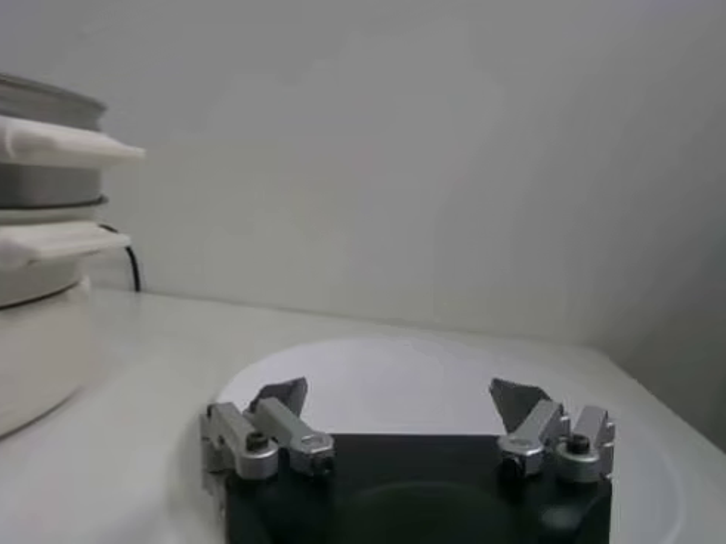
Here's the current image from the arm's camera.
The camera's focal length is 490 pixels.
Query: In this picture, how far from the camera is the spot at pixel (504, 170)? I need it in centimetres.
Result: About 61.7 centimeters
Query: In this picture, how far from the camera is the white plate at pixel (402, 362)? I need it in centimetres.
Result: About 46.7 centimeters
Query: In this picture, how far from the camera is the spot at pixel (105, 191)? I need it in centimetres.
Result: About 64.8 centimeters
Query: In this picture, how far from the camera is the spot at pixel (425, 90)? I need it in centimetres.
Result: About 60.2 centimeters
